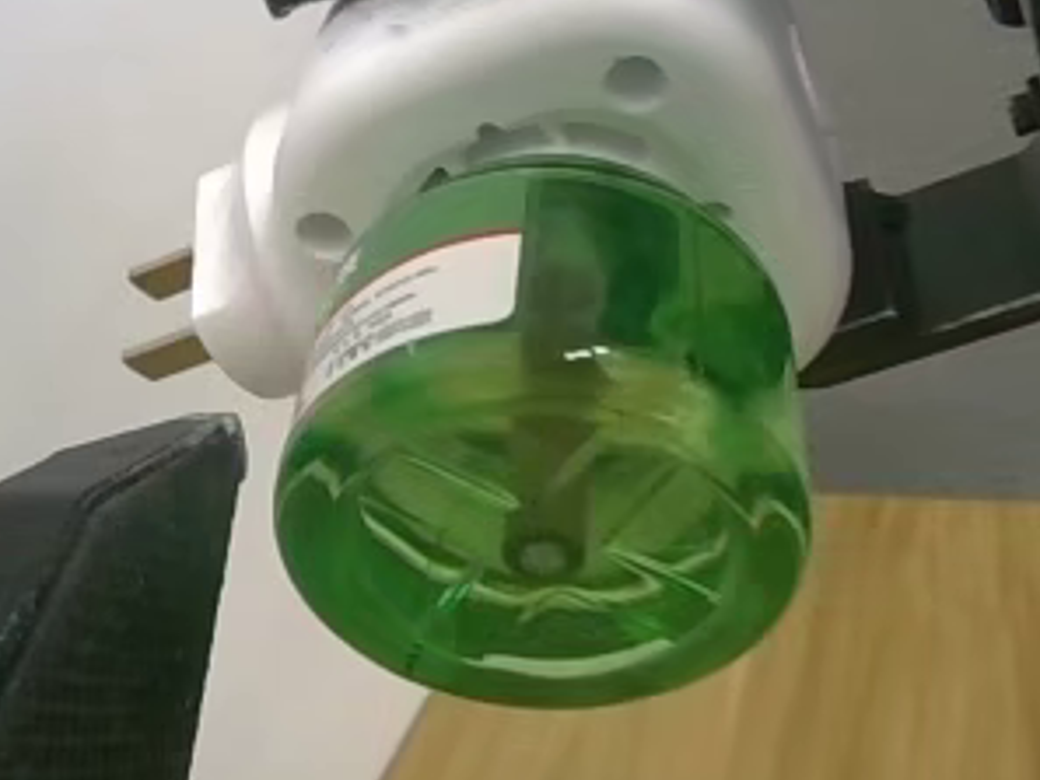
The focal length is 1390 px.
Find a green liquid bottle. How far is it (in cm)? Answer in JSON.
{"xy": [544, 456], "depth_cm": 10.2}
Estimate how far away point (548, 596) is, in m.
0.11
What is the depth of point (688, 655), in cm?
11.2
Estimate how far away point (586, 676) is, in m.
0.11
